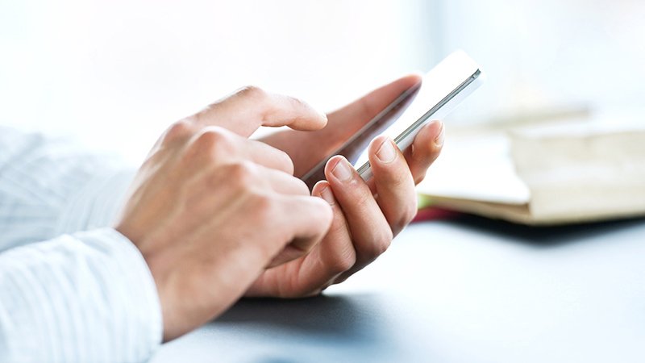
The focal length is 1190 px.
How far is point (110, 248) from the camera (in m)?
0.53
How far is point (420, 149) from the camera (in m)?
0.66
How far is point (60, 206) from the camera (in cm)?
78.2
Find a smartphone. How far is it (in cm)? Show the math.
Location: (409, 113)
Opposite edges: (308, 185), (476, 64)
Apparent size = √((476 − 308)² + (185 − 64)²) = 207 px
Real size ≈ 11.5 cm
Depth = focal length × real size ÷ apparent size = 1190 × 11.5 ÷ 207 = 66.1 cm
